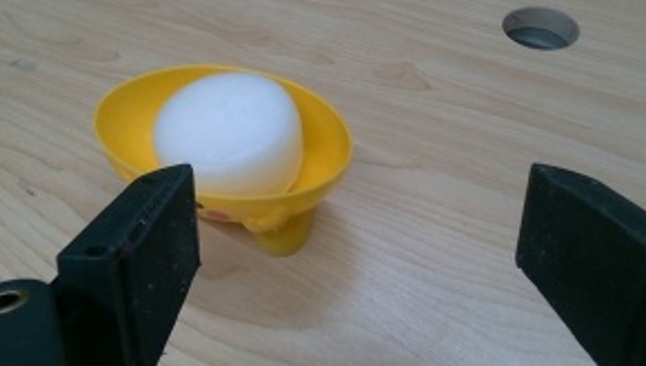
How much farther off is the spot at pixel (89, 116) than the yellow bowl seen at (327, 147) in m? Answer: Around 0.092 m, I think.
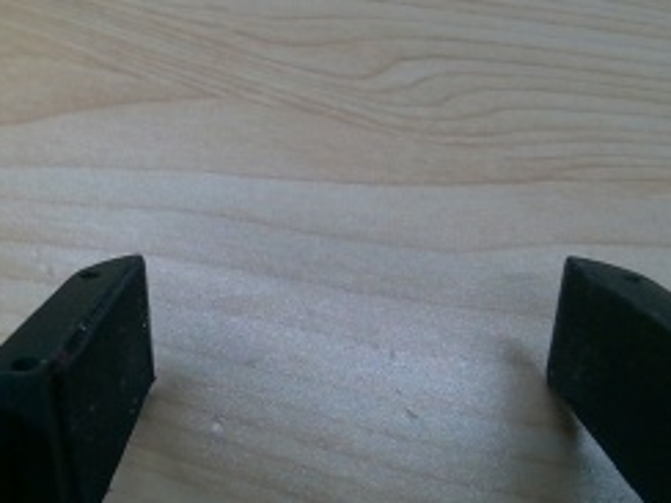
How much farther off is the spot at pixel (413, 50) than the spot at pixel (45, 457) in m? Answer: Around 0.090 m, I think.
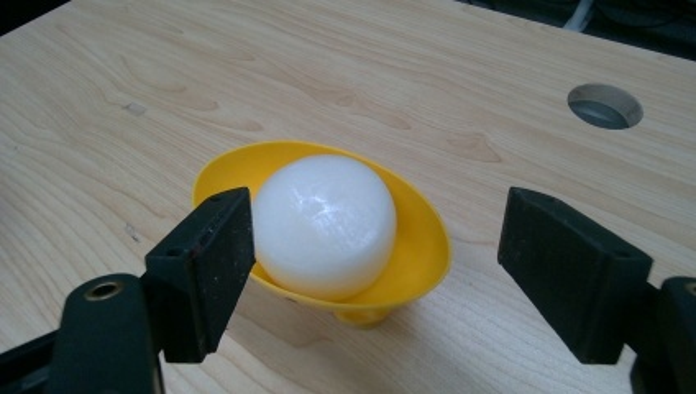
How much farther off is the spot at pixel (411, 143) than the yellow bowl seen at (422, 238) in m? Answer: Around 0.094 m, I think.
